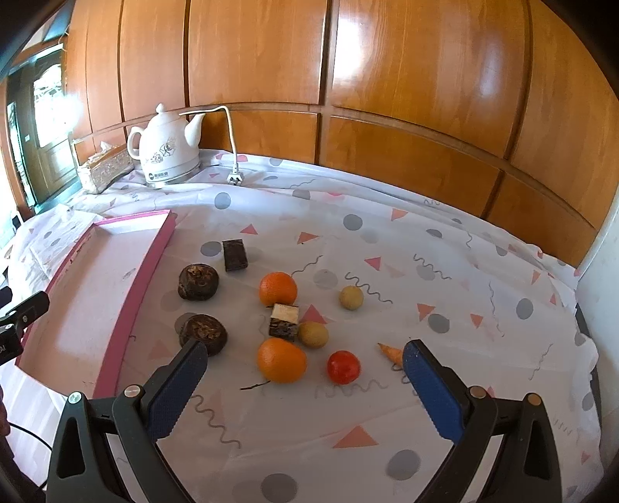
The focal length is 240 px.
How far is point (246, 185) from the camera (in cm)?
44.1
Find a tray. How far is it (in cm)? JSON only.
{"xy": [127, 313], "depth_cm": 19.3}
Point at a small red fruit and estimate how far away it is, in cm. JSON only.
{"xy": [344, 366], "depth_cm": 18.5}
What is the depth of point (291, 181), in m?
0.451
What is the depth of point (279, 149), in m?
0.483
